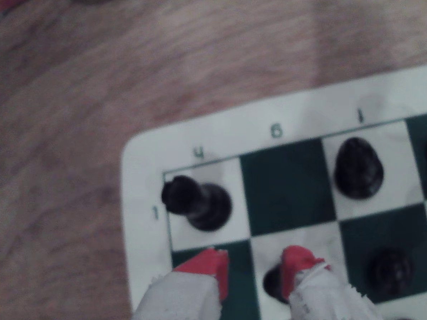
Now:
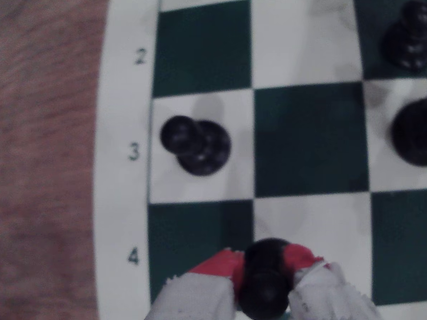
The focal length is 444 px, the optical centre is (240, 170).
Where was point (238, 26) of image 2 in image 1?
[241, 266]
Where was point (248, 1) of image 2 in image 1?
[247, 240]
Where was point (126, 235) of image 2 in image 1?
out of view
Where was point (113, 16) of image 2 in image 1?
[130, 250]
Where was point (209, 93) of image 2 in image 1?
out of view
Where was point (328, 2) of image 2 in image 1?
[316, 235]
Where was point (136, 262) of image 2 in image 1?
out of view
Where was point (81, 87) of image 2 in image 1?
[116, 313]
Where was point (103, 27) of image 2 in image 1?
[124, 259]
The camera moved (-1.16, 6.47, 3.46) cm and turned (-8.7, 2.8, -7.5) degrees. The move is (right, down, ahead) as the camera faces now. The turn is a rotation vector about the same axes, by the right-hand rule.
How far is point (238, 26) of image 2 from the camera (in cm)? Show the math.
Match in image 1: (241, 266)
Lens distortion: too large to triangulate
Depth by eye ≈ 15.4 cm
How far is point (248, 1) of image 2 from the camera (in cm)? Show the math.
Match in image 1: (247, 240)
Lens distortion: too large to triangulate
Depth by eye ≈ 15.5 cm
